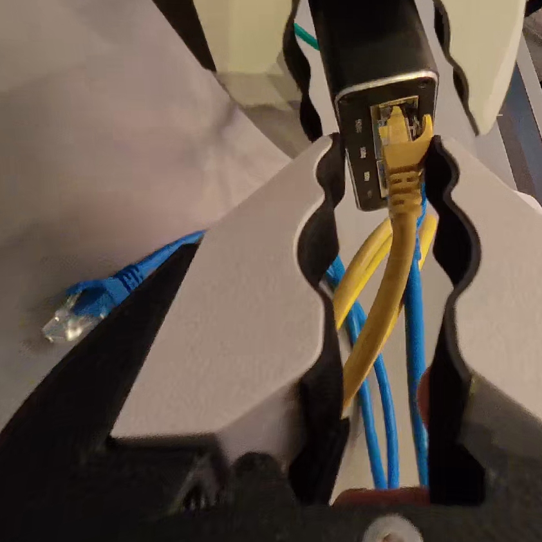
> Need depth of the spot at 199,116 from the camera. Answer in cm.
It's about 28.3 cm away.
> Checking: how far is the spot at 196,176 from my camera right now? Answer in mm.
272 mm.
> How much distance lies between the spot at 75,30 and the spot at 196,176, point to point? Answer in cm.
Around 8.5 cm.
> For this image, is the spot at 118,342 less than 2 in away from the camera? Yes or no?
no
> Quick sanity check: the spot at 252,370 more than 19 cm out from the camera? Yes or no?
no
